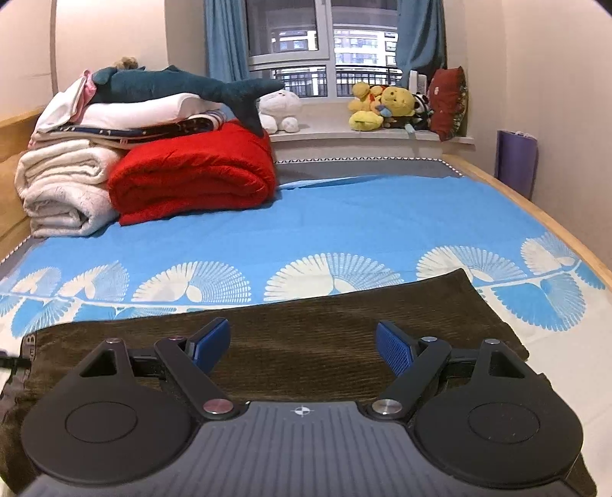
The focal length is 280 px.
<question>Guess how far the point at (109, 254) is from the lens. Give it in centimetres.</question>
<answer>Roughly 71.5 centimetres.</answer>
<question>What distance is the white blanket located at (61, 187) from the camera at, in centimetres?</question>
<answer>Approximately 73.8 centimetres.</answer>
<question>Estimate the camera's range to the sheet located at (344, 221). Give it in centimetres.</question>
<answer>That's 74.8 centimetres.</answer>
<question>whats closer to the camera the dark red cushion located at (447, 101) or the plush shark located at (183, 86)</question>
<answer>The closer one is the plush shark.</answer>
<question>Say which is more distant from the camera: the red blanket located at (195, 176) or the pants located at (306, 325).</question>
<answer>That's the red blanket.</answer>
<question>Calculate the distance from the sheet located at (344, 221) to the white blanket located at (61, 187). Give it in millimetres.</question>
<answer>It's about 996 millimetres.</answer>
